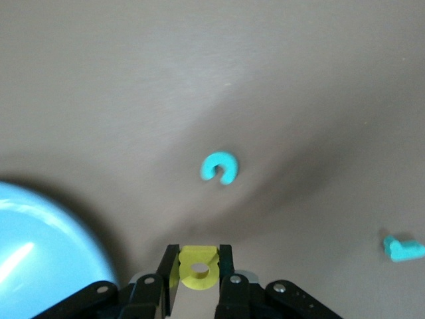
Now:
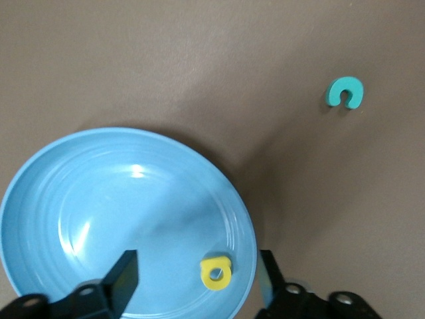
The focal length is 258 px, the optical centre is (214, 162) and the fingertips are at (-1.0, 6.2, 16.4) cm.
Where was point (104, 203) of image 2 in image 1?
out of view
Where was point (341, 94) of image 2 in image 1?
[214, 168]
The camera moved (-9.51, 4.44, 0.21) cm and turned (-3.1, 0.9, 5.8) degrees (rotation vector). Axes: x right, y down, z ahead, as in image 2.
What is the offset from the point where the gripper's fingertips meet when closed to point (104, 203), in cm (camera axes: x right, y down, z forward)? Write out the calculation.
Match in image 1: out of view, so can't triangulate
Depth by eye ≈ 20.9 cm
Right of the camera = (x - centre x) · depth / focal length = (104 - 214) · 20.9 / 258 = -8.9 cm
Down from the camera = (y - centre y) · depth / focal length = (203 - 162) · 20.9 / 258 = 3.3 cm
From the fingertips = (right, down, depth) - fingertips = (-8.9, 3.3, 20.9) - (-1.0, 6.2, 16.4) = (-7.9, -2.9, 4.5) cm
Between the fingers? no
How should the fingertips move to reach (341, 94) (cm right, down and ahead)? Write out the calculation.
Match in image 1: (214, 168)
Lens distortion: small
With the camera's turn undone = (214, 168) rotated by (3.1, -0.9, -5.8) degrees = (210, 154)
Shift in x = 210 - 341 = -131 px
Pixels from centre = 210 - 214 = -4 px
Depth = (focal length · move right - pixels from centre · move ahead) / shift = (258 · (-9.51) - (-4) · 0.21) / (-131) = (-2453.58 - (-0.84)) / (-131) = -2452.74 / (-131) = 18.7 cm
Right of the camera = (x - centre x) · depth / focal length = (341 - 214) · 18.7 / 258 = 9.2 cm
Down from the camera = (y - centre y) · depth / focal length = (94 - 162) · 18.7 / 258 = -4.9 cm
From the fingertips = (right, down, depth) - fingertips = (9.2, -4.9, 18.7) - (-1.0, 6.2, 16.4) = (10.2, -11.1, 2.3) cm
Between the fingers? no
